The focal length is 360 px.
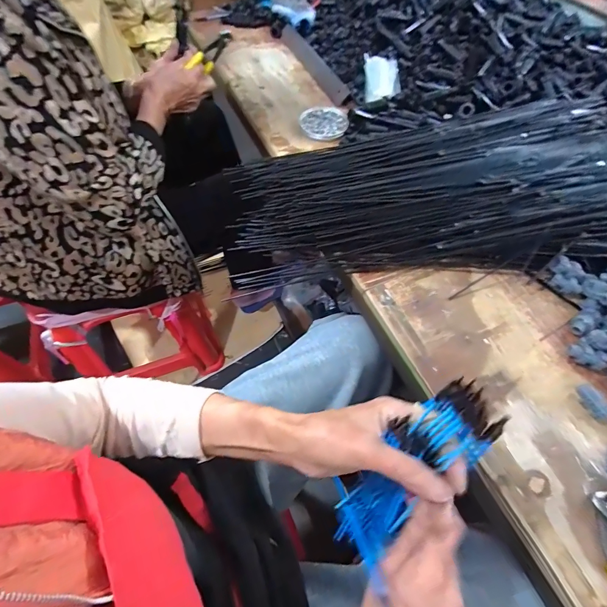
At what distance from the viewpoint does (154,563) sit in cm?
23.2

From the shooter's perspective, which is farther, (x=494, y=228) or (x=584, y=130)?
(x=584, y=130)

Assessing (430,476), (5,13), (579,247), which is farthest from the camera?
(579,247)

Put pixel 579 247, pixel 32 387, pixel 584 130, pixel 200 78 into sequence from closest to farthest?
pixel 32 387 → pixel 579 247 → pixel 584 130 → pixel 200 78

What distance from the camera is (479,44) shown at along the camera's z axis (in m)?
0.672

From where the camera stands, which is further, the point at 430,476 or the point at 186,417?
the point at 186,417

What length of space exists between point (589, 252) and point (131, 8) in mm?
2175

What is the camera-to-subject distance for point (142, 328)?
4.120 ft

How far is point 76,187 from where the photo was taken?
19.54 inches

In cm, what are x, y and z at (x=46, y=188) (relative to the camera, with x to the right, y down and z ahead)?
(-34.7, -15.5, 47.8)

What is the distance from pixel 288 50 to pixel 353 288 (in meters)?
0.665

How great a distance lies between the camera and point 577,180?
0.484m

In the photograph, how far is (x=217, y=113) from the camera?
96.5 centimetres

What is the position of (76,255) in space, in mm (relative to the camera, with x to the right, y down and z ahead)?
(-390, -82, 610)

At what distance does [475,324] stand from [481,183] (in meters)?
0.202

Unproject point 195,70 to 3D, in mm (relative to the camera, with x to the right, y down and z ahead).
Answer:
(-200, -430, 655)

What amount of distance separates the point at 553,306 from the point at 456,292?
0.131 m

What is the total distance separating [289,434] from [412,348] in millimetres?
220

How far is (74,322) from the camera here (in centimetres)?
78.6

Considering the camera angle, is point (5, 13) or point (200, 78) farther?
point (200, 78)

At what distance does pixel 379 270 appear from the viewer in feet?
1.627

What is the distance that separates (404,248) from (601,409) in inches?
11.31

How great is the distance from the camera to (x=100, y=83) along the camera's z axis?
1.783 ft
